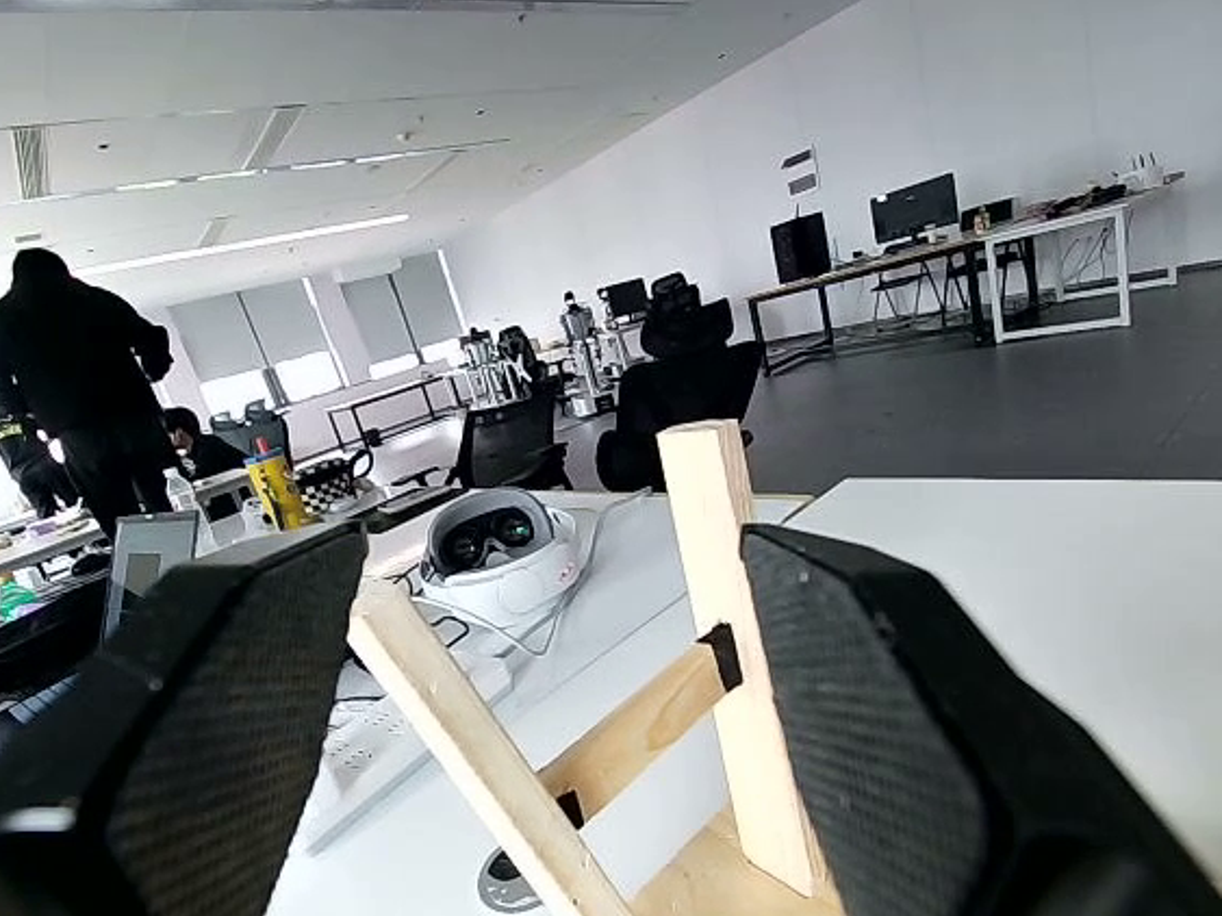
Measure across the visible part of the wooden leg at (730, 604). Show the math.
Actual span: about 21.7 cm
Endpoints: (696, 423), (784, 881)
Span in the image = sqrt((784 - 696)^2 + (881 - 423)^2) = 466 px
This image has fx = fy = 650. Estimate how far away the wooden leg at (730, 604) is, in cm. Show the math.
Distance from the camera = focal length * actual span / span in the image = 650 * 21.7 / 466 = 30.3 cm
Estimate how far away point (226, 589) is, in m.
0.067
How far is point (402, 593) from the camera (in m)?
0.204
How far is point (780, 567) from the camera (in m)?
0.082
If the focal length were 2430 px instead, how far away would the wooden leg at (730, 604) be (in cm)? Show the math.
Distance from the camera = focal length * actual span / span in the image = 2430 * 21.7 / 466 = 113.2 cm
